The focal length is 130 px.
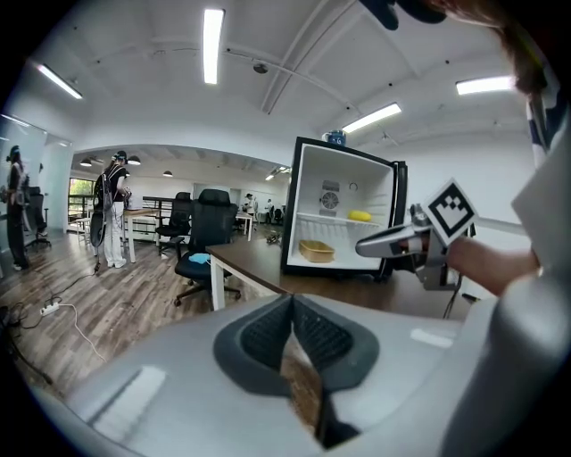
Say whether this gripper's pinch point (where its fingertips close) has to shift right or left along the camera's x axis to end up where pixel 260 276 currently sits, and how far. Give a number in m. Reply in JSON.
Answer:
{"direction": "left", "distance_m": 0.102}

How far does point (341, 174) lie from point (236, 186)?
473.0 cm

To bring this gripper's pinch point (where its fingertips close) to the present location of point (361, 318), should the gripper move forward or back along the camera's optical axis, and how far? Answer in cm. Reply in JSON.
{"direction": "back", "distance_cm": 5.5}

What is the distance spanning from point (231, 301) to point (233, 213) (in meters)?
0.95

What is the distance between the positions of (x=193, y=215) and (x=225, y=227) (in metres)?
0.37

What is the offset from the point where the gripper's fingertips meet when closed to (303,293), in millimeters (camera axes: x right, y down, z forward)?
(40, 139, 263)

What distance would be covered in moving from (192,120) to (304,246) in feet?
11.66

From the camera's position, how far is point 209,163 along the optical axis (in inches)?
159.94

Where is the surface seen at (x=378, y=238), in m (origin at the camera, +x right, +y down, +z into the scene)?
(0.152, 0.018, 0.199)

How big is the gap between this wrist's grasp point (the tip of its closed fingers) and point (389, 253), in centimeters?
17.1

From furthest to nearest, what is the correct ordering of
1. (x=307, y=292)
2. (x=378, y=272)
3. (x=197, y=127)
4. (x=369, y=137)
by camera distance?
1. (x=369, y=137)
2. (x=197, y=127)
3. (x=378, y=272)
4. (x=307, y=292)

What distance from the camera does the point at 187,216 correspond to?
7.449 ft

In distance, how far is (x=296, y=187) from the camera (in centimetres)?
43.3

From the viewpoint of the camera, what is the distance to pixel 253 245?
2.705 ft

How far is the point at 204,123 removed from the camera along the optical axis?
2223mm

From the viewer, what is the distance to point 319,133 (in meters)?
3.27

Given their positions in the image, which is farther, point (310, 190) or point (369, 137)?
point (369, 137)

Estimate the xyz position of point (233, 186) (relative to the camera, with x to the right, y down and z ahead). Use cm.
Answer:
(-197.5, -153.4, 460.5)

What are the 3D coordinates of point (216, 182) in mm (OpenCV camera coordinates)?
(-2531, -1624, 4342)

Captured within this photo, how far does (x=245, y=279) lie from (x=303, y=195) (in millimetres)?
457

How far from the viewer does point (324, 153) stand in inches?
17.58

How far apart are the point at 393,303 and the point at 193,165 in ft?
18.18

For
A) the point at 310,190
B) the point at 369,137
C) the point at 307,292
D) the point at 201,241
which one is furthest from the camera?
the point at 369,137

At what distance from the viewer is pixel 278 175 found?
5.02 metres

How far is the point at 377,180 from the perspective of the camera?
0.53 meters

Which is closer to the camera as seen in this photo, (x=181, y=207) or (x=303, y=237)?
(x=303, y=237)

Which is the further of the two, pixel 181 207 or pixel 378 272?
pixel 181 207
